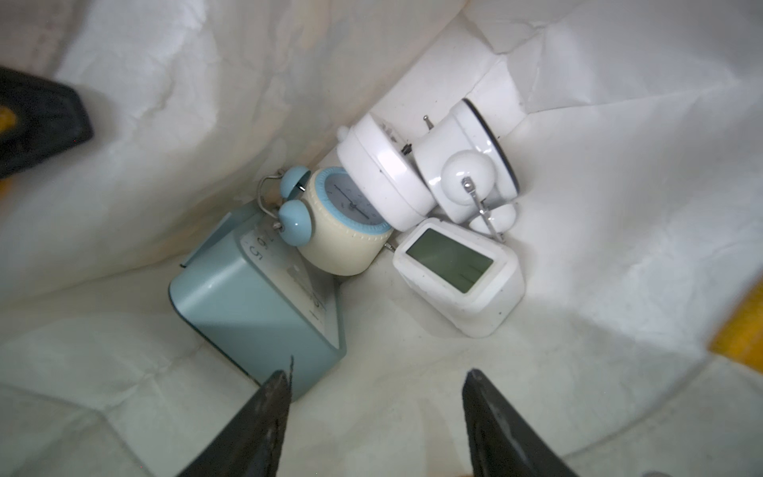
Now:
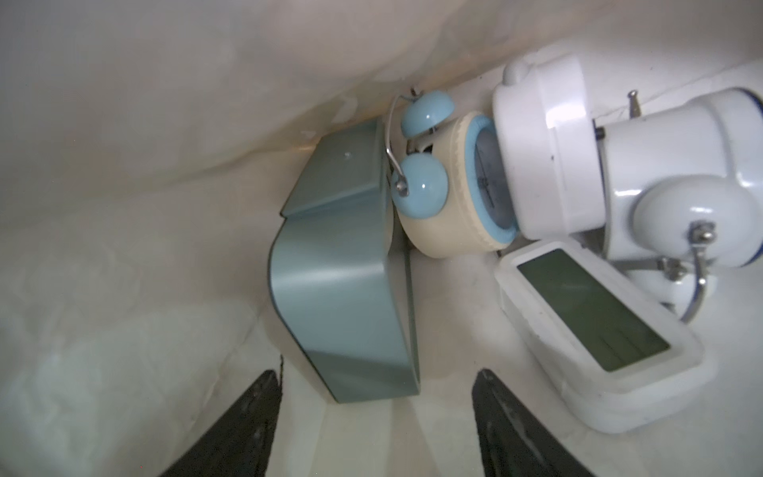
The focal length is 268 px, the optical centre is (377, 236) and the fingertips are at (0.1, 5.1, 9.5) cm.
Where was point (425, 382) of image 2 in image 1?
[356, 351]
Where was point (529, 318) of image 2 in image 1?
[418, 283]
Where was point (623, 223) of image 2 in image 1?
[444, 196]
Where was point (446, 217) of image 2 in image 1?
[329, 238]
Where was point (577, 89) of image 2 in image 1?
[377, 132]
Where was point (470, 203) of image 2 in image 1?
[333, 218]
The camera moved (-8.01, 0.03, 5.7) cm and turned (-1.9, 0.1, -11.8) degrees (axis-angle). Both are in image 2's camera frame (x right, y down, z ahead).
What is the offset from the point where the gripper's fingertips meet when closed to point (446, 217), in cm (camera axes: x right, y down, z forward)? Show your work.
Match in image 1: (329, 238)
Lens distortion: small
Corrected for the turn = (329, 238) rotated by (1.9, -0.1, 11.8) degrees = (330, 219)
Shift in x = 330 − 446 = -116 px
Pixels from centre = 330 − 377 = -47 px
Depth = (focal length × move right − pixels from centre × move ahead) ÷ shift = (268 × (-8.01) − (-47) × 5.7) ÷ (-116) = (-2146.68 − (-267.9)) ÷ (-116) = -1878.78 ÷ (-116) = 16.2 cm
Right of the camera ≈ 4.2 cm
Down from the camera ≈ -1.0 cm
From the fingertips = (right, down, depth) − fingertips = (4.2, -1.0, 16.2) − (0.1, 5.1, 9.5) = (4.1, -6.1, 6.7) cm
Between the fingers? no
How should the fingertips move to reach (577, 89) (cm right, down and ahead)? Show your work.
Match in image 1: (377, 132)
Lens distortion: small
Corrected for the turn = (377, 132) rotated by (1.9, -0.1, 11.8) degrees = (399, 124)
Shift in x = 399 − 577 = -178 px
Pixels from centre = 399 − 377 = 22 px
Depth = (focal length × move right − pixels from centre × move ahead) ÷ shift = (268 × (-8.01) − 22 × 5.7) ÷ (-178) = (-2146.68 − 125.4) ÷ (-178) = -2272.08 ÷ (-178) = 12.8 cm
Right of the camera ≈ 9.6 cm
Down from the camera ≈ -6.6 cm
From the fingertips = (right, down, depth) − fingertips = (9.6, -6.6, 12.8) − (0.1, 5.1, 9.5) = (9.5, -11.7, 3.3) cm
Between the fingers? no
